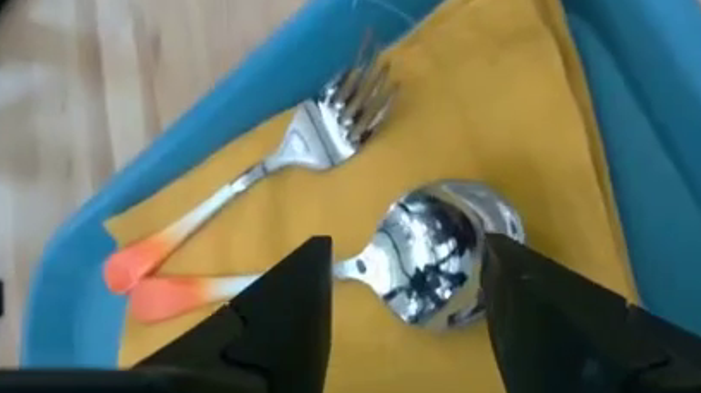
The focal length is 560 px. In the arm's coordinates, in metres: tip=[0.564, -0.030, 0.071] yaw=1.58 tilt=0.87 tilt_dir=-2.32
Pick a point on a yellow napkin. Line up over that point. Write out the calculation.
Yellow napkin: pixel (492, 122)
Going straight down, the gripper lands at: (475, 258)
Offset right in the image ≈ -0.001 m
Offset up in the image ≈ 0.036 m
Image right, in the arm's axes = (cos(yaw), sin(yaw)) = (cos(1.58), sin(1.58)) = (-0.009, 1.000)
Image up, in the arm's axes = (-sin(yaw), cos(yaw)) = (-1.000, -0.009)
Move = offset right × image right + offset up × image up = -0.001 × (-0.009, 1.000) + 0.036 × (-1.000, -0.009) = (-0.036, -0.001) m
Goal = tip + move = (0.564, -0.030) + (-0.036, -0.001) = (0.528, -0.031) m
Length of the move = √((-0.036)² + (-0.001)²) = 0.036 m
Lined up before the move (within 0.02 m)? 0.036 ≥ 0.02, so no
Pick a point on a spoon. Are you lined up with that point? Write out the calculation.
Spoon: pixel (420, 261)
Going straight down, the gripper lands at: (475, 258)
Offset right in the image ≈ -0.016 m
Offset up in the image ≈ 0.000 m
Image right, in the arm's axes = (cos(yaw), sin(yaw)) = (cos(1.58), sin(1.58)) = (-0.009, 1.000)
Image up, in the arm's axes = (-sin(yaw), cos(yaw)) = (-1.000, -0.009)
Move = offset right × image right + offset up × image up = -0.016 × (-0.009, 1.000) + 0.000 × (-1.000, -0.009) = (0.000, -0.016) m
Goal = tip + move = (0.564, -0.030) + (0.000, -0.016) = (0.564, -0.046) m
Length of the move = √(0.000² + (-0.016)²) = 0.016 m
Lined up (within 0.02 m)? 0.016 < 0.02, so yes
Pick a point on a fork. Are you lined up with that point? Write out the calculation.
Fork: pixel (339, 117)
Going straight down, the gripper lands at: (475, 258)
Offset right in the image ≈ -0.056 m
Offset up in the image ≈ 0.048 m
Image right, in the arm's axes = (cos(yaw), sin(yaw)) = (cos(1.58), sin(1.58)) = (-0.009, 1.000)
Image up, in the arm's axes = (-sin(yaw), cos(yaw)) = (-1.000, -0.009)
Move = offset right × image right + offset up × image up = -0.056 × (-0.009, 1.000) + 0.048 × (-1.000, -0.009) = (-0.047, -0.056) m
Goal = tip + move = (0.564, -0.030) + (-0.047, -0.056) = (0.517, -0.086) m
Length of the move = √((-0.047)² + (-0.056)²) = 0.073 m
Lined up (within 0.02 m)? 0.073 ≥ 0.02, so no
